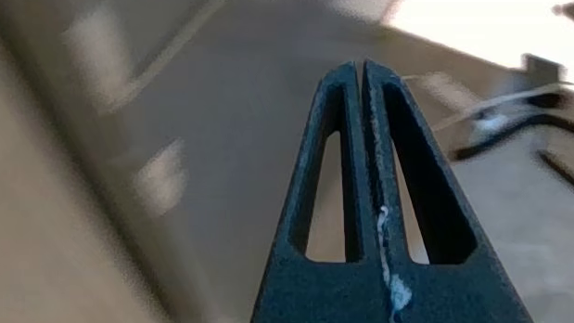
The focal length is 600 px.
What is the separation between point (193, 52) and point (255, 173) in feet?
1.001

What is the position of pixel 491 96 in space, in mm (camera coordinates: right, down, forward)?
(487, -157, 1432)

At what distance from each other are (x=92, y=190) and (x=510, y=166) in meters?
0.981

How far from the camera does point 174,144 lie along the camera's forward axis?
600 millimetres

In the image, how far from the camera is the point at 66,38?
414 millimetres

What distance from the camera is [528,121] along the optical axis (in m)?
1.380

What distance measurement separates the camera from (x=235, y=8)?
1.945 feet

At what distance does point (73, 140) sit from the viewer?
544 mm

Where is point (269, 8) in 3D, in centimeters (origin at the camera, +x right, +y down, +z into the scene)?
(-1.9, -16.9, 66.3)

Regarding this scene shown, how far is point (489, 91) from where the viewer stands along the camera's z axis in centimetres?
143.9

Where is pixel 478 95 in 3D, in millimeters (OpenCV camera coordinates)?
(458, -159, 1437)

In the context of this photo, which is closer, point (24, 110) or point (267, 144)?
point (24, 110)

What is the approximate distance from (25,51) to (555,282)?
3.526 ft

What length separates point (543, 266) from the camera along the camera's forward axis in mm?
1204

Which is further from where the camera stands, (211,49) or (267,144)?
(267,144)

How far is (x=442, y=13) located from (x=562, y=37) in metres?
0.309

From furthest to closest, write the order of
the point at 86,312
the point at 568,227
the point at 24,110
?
the point at 568,227
the point at 86,312
the point at 24,110

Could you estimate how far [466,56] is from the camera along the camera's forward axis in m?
1.502

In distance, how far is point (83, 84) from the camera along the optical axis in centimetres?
46.1

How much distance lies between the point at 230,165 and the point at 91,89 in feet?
0.986

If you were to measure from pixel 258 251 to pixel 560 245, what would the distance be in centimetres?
63.1

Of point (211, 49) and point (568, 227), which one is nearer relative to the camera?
point (211, 49)

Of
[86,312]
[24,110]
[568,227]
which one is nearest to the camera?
[24,110]
